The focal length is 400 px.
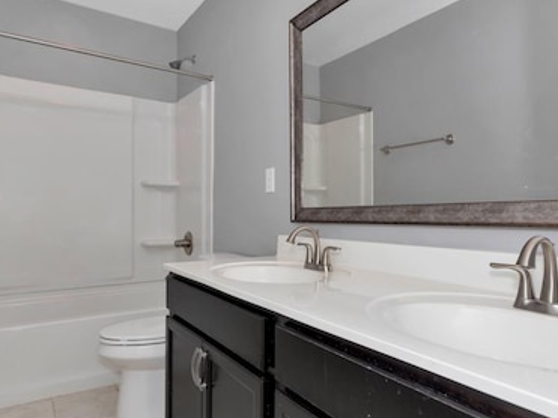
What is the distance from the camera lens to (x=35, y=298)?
2.70m

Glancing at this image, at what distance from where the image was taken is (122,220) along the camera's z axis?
3.00 meters

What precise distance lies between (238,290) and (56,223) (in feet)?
7.25

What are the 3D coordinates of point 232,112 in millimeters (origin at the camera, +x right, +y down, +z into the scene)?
(-251, -543, 2291)

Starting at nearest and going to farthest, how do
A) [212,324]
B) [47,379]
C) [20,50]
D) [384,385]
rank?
1. [384,385]
2. [212,324]
3. [47,379]
4. [20,50]

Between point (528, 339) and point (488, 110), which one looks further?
point (488, 110)

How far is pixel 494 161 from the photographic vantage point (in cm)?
101

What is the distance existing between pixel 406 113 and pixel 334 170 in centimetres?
39

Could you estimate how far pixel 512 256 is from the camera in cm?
94

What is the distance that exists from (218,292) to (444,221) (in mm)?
706

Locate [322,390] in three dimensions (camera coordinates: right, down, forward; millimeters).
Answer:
(89, 359, 772)

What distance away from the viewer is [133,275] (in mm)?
3003

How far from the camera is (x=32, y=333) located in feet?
6.97

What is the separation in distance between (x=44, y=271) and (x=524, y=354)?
9.31 ft

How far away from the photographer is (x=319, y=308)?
2.71 feet

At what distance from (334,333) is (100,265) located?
101 inches

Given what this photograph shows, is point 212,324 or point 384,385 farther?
point 212,324

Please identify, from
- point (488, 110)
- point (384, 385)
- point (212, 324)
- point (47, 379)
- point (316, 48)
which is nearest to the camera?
point (384, 385)

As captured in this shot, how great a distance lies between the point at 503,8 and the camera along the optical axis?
1.01 meters

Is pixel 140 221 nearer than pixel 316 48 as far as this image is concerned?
No

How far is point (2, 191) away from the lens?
2.65 metres

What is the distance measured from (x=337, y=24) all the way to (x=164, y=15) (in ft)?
6.06

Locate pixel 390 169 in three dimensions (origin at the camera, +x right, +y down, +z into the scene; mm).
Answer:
(381, -133, 1322)
